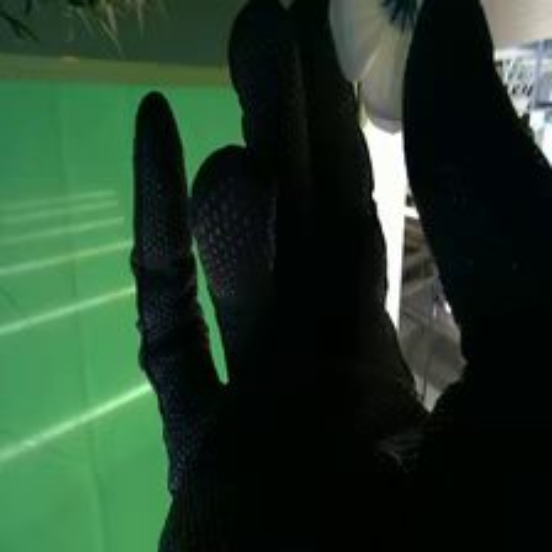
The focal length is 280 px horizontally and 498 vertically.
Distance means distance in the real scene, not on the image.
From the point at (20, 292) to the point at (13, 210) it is 10.5 cm.
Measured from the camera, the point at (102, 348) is 73.0 cm away.
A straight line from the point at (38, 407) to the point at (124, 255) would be 28.6 cm long.
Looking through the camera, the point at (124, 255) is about 73.3 cm away.
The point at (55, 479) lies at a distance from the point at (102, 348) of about 21.9 cm.
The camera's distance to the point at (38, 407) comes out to 67.8 cm.
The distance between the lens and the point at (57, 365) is 68.5 cm.
